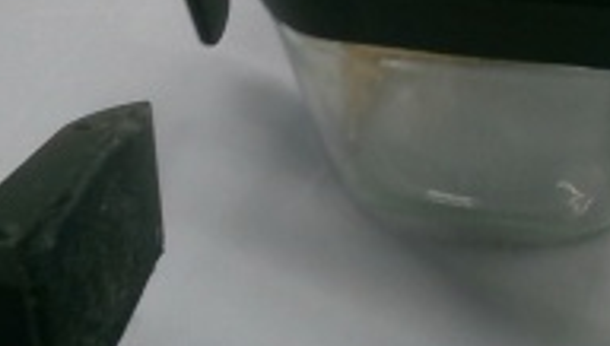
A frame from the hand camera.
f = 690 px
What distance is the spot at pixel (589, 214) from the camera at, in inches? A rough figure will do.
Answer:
Roughly 5 inches from the viewpoint.
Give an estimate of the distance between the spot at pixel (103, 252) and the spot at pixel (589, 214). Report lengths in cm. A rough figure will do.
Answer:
Around 10 centimeters, point to point.
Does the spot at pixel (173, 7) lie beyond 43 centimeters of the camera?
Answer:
No
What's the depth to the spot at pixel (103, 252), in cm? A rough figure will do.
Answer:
I'd say 8 centimeters.
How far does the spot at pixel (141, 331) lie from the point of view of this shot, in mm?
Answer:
Maybe 161 millimeters.
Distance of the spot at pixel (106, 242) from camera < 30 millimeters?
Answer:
No
